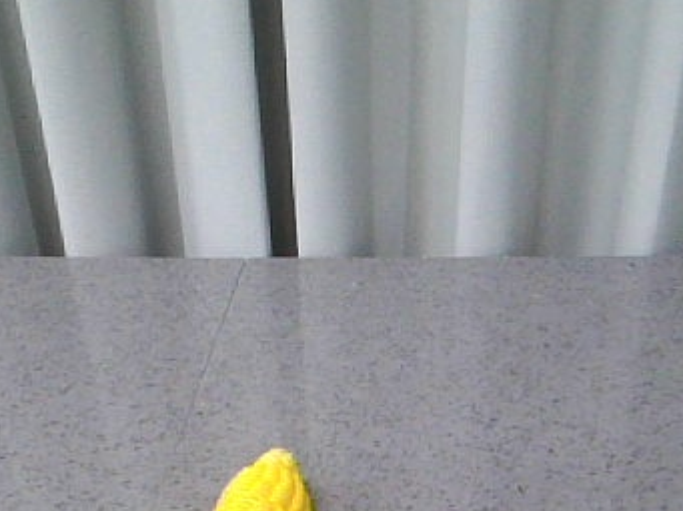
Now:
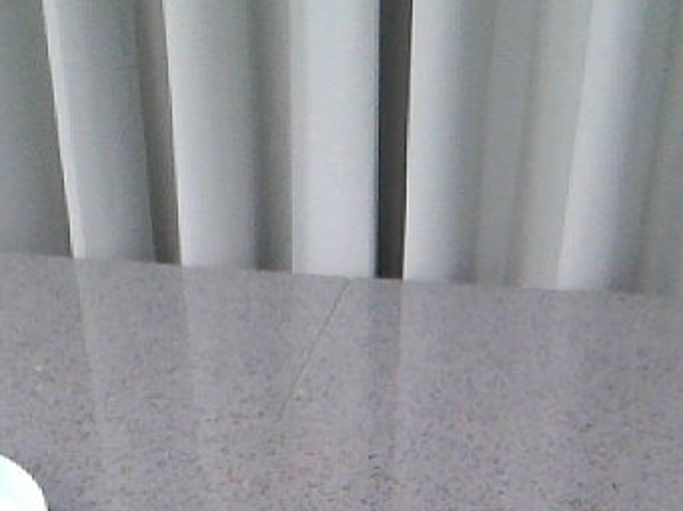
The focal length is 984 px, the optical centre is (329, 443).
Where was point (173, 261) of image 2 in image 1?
[58, 254]
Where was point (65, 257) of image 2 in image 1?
out of view
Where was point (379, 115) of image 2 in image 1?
[259, 89]
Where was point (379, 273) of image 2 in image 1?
[275, 252]
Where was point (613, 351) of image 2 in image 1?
[515, 328]
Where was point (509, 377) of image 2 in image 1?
[413, 368]
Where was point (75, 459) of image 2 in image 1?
out of view
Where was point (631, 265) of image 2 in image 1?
[529, 226]
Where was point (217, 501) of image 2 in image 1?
out of view
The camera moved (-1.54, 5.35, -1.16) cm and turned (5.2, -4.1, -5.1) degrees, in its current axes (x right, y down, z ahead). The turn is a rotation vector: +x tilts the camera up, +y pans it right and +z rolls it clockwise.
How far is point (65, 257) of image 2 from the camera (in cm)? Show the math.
Match in image 1: out of view, so can't triangulate
Depth by eye ≈ 80.0 cm
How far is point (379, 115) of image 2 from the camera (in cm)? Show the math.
Match in image 1: (259, 89)
Lens distortion: small
Without the rotation = (259, 89) rotated by (-5.2, 4.1, 5.1) degrees = (357, 186)
Parallax in y = 186 − 115 = 71 px
Pixels from centre = 186 − 443 = -257 px
Depth = (focal length × move down − pixels from centre × move ahead) / parallax = (984 × 5.35 − (-257) × (-1.16)) / 71 = (5264.4 − 298.12) / 71 = 4966.28 / 71 = 69.9 cm
